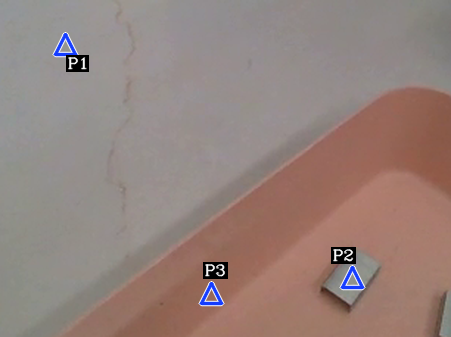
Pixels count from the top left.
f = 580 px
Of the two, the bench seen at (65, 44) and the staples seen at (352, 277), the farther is the bench.
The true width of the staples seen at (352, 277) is 0.5 inches.
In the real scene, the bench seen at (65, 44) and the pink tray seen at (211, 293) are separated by 6.6 inches, point to point.
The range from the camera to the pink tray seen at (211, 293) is 7.5 inches.
